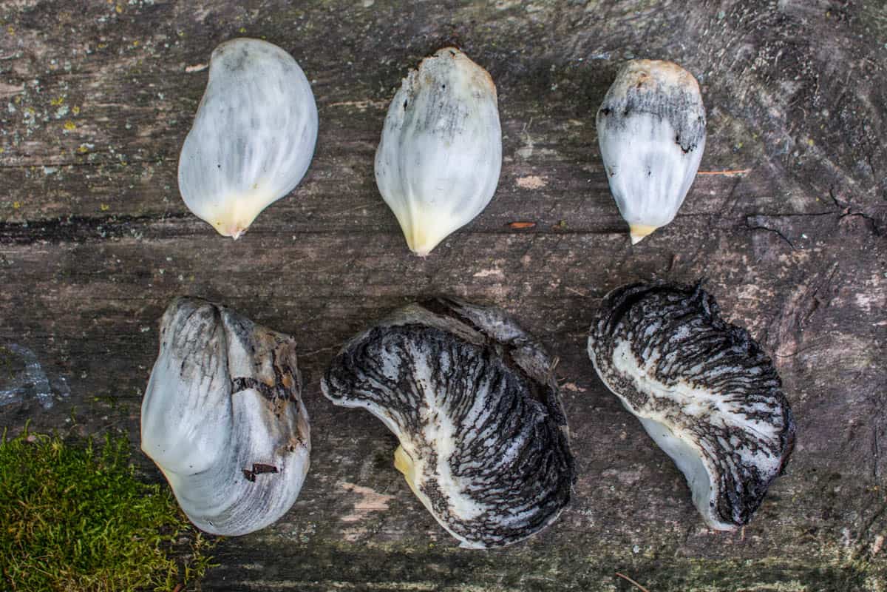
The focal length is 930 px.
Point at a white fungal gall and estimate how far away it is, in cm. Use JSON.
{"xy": [696, 394], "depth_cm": 20.9}
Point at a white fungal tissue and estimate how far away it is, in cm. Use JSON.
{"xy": [465, 416], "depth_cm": 20.8}
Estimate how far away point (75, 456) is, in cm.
23.3
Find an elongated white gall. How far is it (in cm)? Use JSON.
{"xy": [226, 417], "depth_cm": 20.5}
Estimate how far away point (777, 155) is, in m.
0.217
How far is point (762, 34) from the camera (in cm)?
21.3
